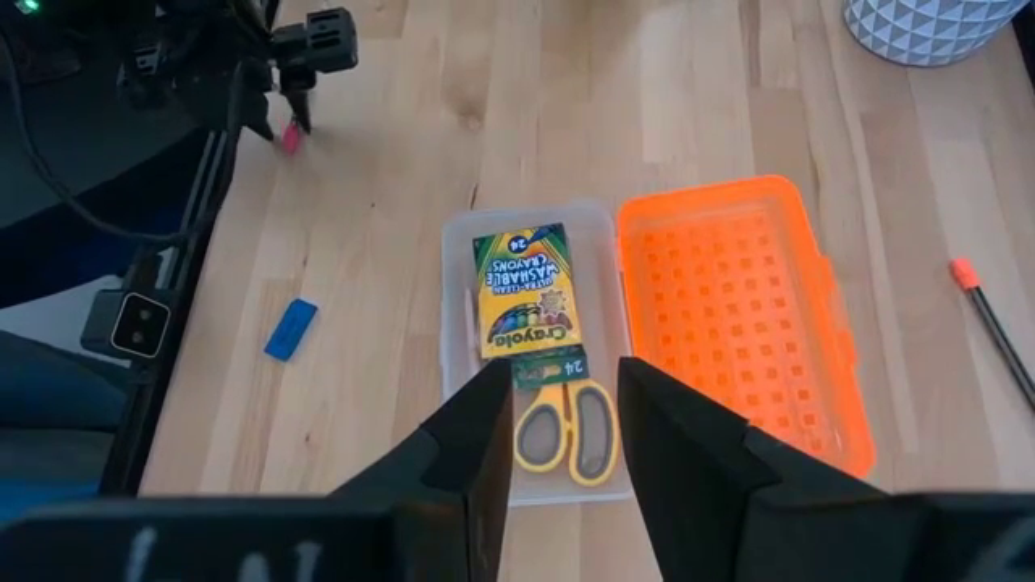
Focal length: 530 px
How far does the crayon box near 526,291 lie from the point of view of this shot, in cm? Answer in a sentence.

The camera sees the crayon box near 526,291 at a depth of 37.8 cm.

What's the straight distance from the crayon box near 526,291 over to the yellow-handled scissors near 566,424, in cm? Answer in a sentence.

The estimated distance from the yellow-handled scissors near 566,424 to the crayon box near 526,291 is 9.9 cm.

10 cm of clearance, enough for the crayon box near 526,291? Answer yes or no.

yes

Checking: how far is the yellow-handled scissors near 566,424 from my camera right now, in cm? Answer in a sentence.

The range from the camera to the yellow-handled scissors near 566,424 is 37.2 cm.

